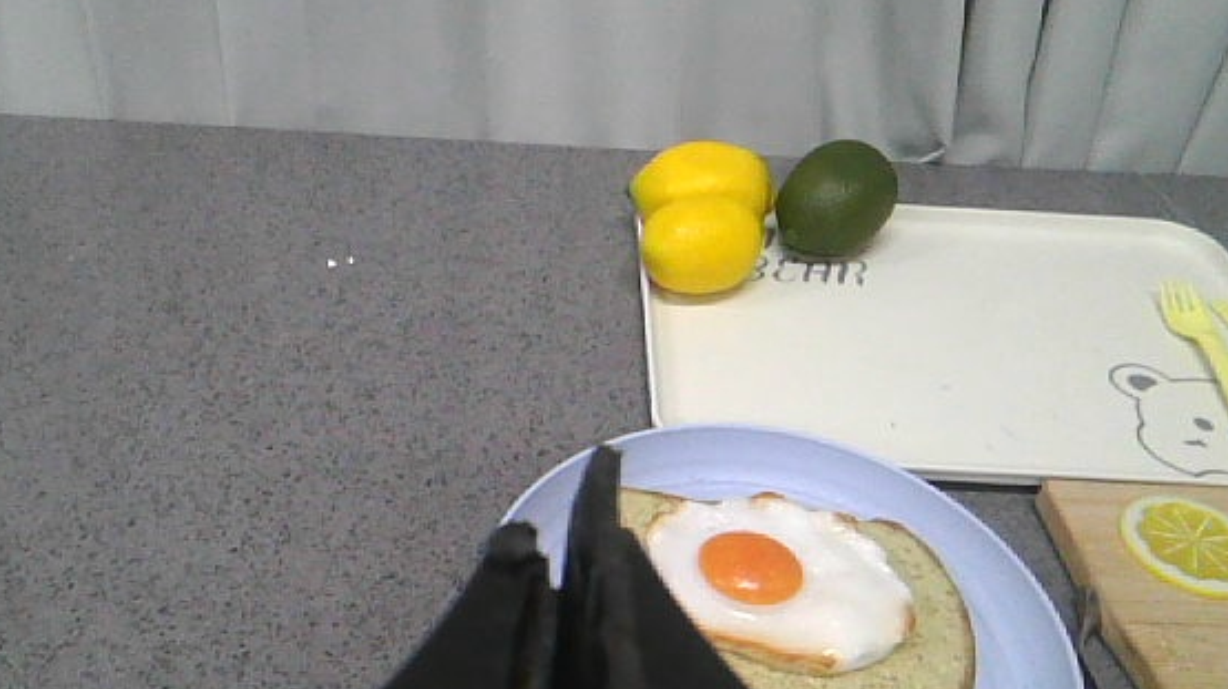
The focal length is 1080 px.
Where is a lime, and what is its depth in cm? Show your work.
Location: (836, 196)
Edge pixels: (776, 198), (896, 198)
Size in pixels = 896 - 776 = 120 px
Physical size ~ 7.1 cm
Depth = focal length * physical size / size in pixels = 1080 * 7.1 / 120 = 63.9 cm
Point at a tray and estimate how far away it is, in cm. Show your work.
Location: (989, 348)
Edge pixels: (645, 325), (1201, 358)
Size in pixels = sqrt((1201 - 645)**2 + (358 - 325)**2) = 557 px
Physical size ~ 31.2 cm
Depth = focal length * physical size / size in pixels = 1080 * 31.2 / 557 = 60.5 cm
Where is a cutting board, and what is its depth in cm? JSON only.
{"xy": [1202, 659], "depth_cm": 42.5}
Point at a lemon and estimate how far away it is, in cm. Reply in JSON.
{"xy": [1198, 548], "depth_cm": 46.8}
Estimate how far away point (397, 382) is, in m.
0.562
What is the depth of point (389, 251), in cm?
66.5
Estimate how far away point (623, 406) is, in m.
0.555
